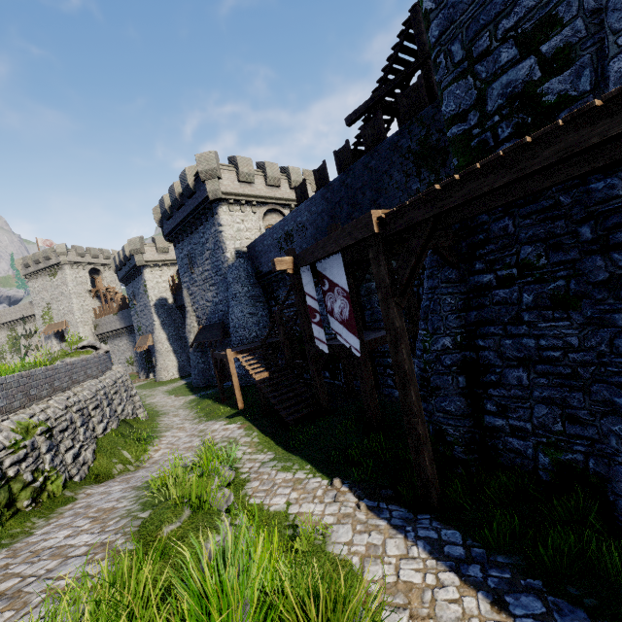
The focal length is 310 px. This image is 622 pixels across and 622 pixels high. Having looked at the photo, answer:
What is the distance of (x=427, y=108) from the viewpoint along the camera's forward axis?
10016mm

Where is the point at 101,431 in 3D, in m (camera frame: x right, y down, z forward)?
(-8.11, 4.69, 12.05)

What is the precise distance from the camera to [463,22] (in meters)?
6.73

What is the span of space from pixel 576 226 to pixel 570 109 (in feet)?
6.85

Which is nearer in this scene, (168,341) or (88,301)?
(168,341)

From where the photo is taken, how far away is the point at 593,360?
5.22 meters

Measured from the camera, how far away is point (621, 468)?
495cm

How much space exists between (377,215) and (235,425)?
11333 millimetres

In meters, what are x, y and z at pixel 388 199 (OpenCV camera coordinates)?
(2.97, -4.27, 11.95)

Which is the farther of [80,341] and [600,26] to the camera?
[80,341]

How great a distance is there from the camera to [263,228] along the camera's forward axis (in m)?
24.7

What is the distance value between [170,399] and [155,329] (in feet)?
50.0

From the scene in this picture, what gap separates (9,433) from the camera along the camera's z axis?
24.5ft

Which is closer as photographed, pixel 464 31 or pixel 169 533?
pixel 169 533

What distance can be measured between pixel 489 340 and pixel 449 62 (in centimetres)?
640

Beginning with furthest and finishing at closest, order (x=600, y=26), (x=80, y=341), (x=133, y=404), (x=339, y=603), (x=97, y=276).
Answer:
(x=97, y=276)
(x=133, y=404)
(x=80, y=341)
(x=600, y=26)
(x=339, y=603)

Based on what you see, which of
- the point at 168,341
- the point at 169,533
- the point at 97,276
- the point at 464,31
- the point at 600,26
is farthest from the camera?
the point at 97,276

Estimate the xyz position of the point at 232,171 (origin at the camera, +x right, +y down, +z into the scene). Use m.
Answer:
(-5.81, -10.36, 23.11)

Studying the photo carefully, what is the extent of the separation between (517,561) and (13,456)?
10382 mm

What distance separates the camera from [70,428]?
9984 mm

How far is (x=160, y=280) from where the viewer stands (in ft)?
125

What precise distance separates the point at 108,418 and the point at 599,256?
16.5 meters

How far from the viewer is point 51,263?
52.2 m
